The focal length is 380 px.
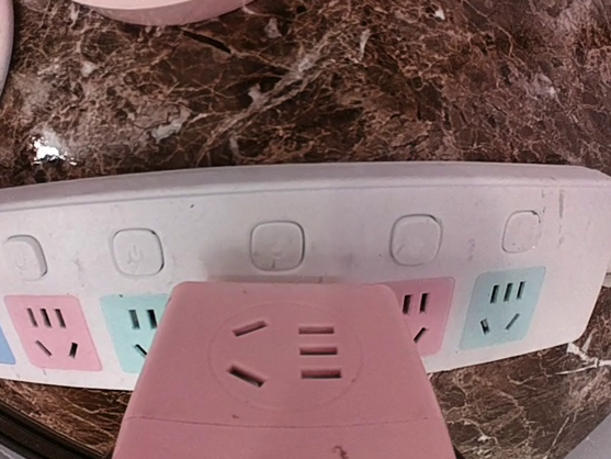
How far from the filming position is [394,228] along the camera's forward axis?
0.11 meters

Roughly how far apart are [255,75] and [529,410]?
262 mm

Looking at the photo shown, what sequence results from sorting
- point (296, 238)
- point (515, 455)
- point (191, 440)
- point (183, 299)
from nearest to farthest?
1. point (191, 440)
2. point (183, 299)
3. point (296, 238)
4. point (515, 455)

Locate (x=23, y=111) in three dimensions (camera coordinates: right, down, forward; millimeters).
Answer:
(-104, -45, 108)

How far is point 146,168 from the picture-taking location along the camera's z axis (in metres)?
0.12

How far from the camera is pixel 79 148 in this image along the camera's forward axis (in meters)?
0.12

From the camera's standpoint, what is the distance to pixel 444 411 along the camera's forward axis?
0.19m

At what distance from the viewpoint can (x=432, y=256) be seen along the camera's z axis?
114mm

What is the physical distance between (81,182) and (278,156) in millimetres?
67

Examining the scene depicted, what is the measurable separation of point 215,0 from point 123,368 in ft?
0.41

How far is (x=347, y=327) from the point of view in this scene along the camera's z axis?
0.267 ft

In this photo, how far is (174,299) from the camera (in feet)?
0.28

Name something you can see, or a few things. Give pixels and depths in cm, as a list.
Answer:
- plug (293, 396): 6.3 cm

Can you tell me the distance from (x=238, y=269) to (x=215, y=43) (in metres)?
0.07

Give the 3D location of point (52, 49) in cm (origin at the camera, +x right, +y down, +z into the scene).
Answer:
(-8.9, -6.4, 10.2)

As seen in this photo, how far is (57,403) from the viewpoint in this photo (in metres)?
0.16

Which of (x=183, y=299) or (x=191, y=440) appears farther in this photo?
(x=183, y=299)

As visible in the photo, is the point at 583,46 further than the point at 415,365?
Yes
